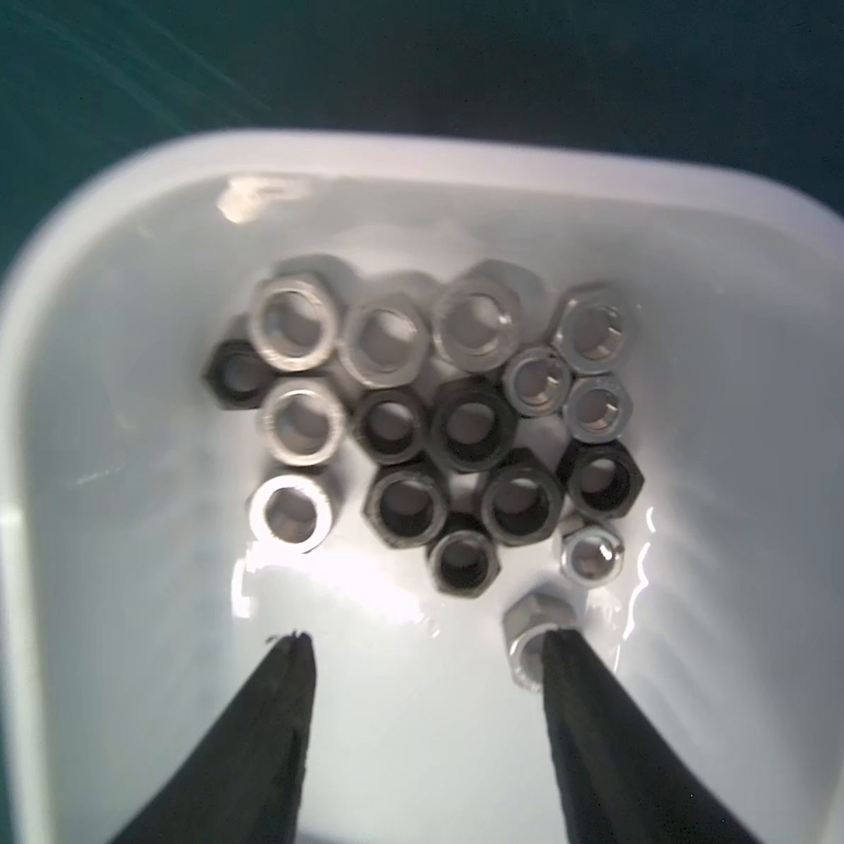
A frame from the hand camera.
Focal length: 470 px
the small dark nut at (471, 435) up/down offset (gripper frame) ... 2.0 centimetres up
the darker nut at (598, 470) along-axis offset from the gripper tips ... 5.7 centimetres
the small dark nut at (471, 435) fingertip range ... 6.5 centimetres
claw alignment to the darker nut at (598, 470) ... 5.4 centimetres right, 1.0 centimetres up
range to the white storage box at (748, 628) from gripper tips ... 9.9 centimetres
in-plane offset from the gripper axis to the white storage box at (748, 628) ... 9.2 centimetres right, 2.1 centimetres down
